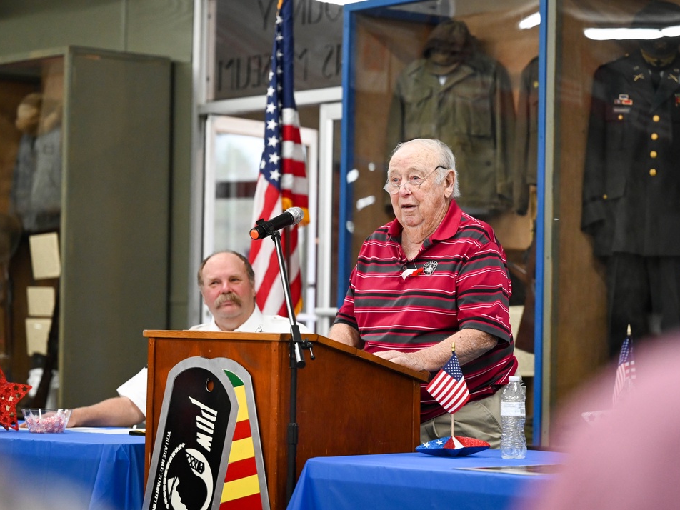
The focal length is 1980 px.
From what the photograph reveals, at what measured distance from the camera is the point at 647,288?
913cm

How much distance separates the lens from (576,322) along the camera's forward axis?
912 cm

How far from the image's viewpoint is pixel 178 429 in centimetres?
483

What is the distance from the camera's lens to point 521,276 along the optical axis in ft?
33.2

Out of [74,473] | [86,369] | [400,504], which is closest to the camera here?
[400,504]

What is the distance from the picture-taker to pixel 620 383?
16.2 ft

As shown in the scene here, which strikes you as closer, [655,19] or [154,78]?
[655,19]

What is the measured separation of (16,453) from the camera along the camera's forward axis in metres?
5.80

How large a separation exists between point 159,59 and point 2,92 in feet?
3.56

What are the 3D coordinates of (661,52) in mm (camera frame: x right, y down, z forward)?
(1474, -930, 9084)

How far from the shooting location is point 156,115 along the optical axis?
40.3ft

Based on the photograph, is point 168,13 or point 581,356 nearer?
point 581,356

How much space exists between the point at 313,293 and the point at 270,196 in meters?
1.81

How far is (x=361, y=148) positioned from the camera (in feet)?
34.3

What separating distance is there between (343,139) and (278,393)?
5829 millimetres

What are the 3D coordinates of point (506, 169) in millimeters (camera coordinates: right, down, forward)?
(857, -441, 10209)

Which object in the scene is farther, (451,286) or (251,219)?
(251,219)

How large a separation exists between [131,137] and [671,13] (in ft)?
13.5

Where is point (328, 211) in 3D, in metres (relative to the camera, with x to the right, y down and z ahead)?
(-0.07, -0.26, 11.76)

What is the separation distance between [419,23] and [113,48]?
10.2 ft

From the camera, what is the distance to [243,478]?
179 inches

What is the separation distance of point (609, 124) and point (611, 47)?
36cm

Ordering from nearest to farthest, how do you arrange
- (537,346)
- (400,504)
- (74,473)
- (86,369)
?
(400,504) < (74,473) < (537,346) < (86,369)
